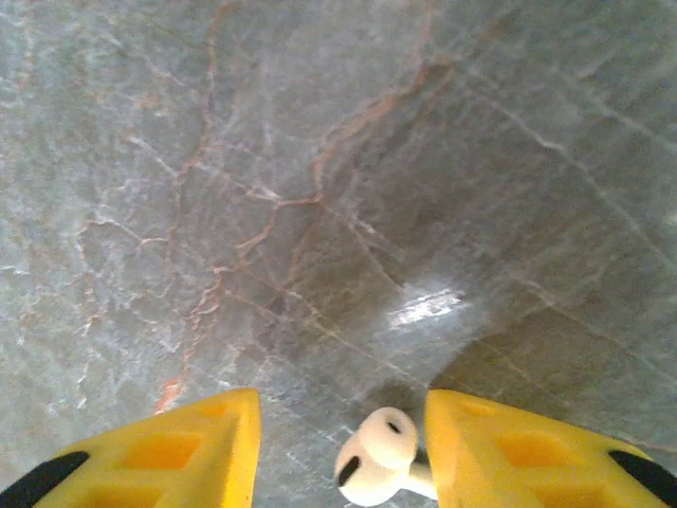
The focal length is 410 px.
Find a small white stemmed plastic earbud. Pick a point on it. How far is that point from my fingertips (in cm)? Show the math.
Where the fingertips would meet: at (344, 406), depth ≈ 9.3 cm
Small white stemmed plastic earbud: at (374, 466), depth ≈ 8.9 cm
Forward = object depth - fingertip depth = 8.9 - 9.3 = -0.4 cm
Right of the fingertips ≈ 0.7 cm
Down from the fingertips ≈ 1.1 cm
Total distance = √(forward² + right² + down²) = √((-0.4)² + 0.7² + 1.1²) = 1.4 cm
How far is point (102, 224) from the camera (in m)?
0.100
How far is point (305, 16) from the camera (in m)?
0.061
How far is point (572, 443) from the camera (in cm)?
6.5
